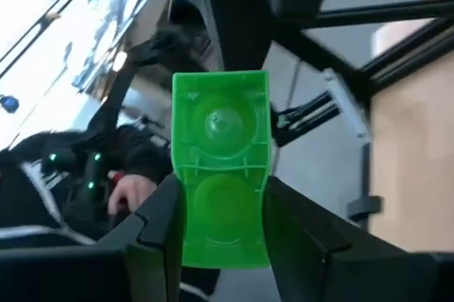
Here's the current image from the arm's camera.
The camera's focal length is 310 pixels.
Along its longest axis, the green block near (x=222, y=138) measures 2.5in.
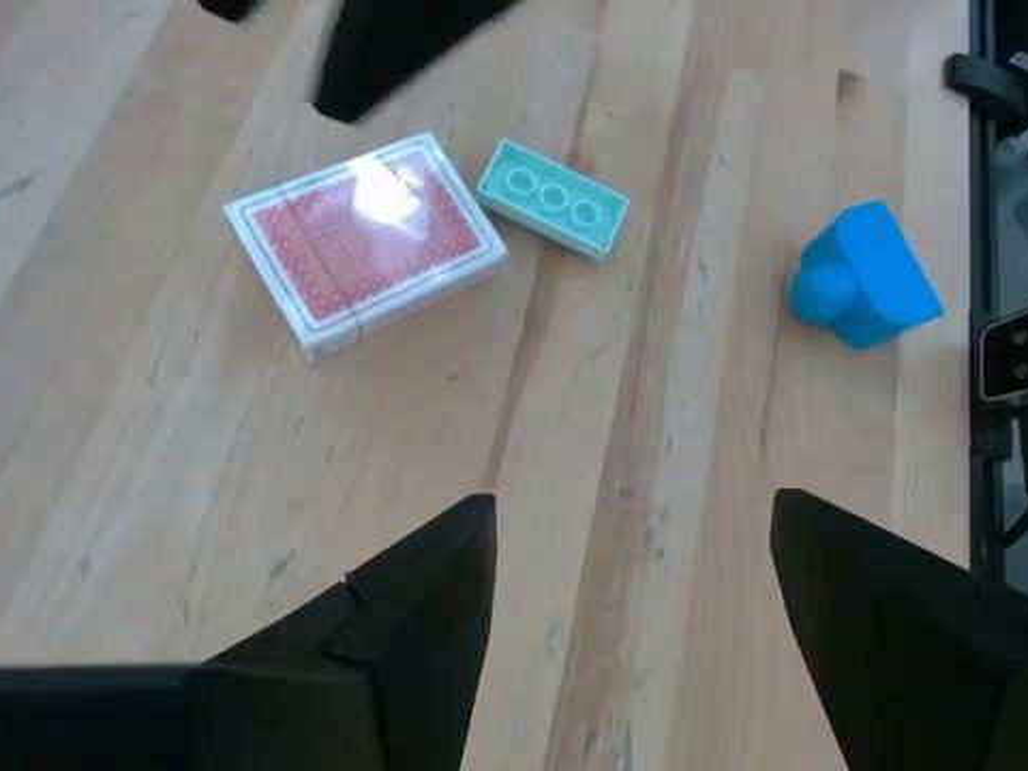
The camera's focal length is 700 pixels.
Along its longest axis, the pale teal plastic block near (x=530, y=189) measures 2.5in.
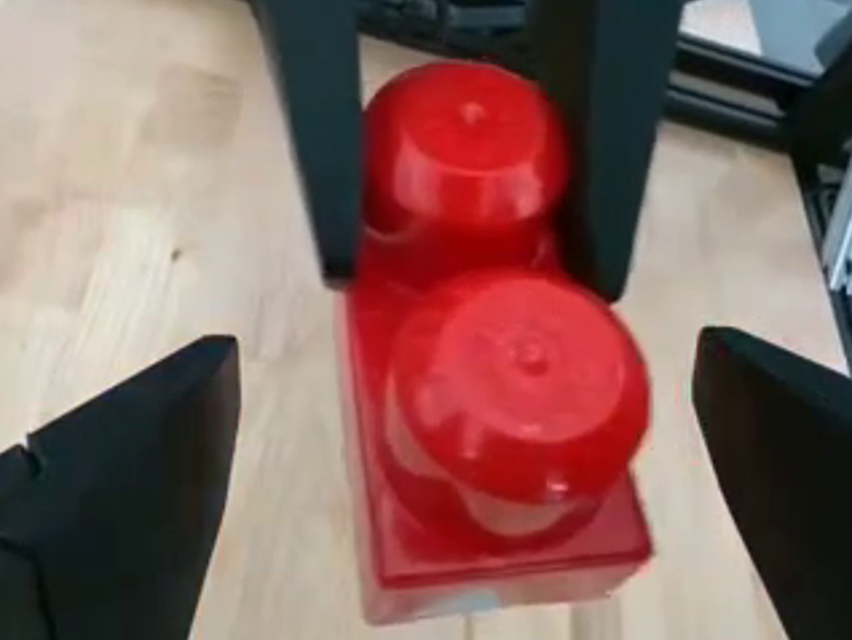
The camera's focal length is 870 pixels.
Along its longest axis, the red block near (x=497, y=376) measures 2.5in.
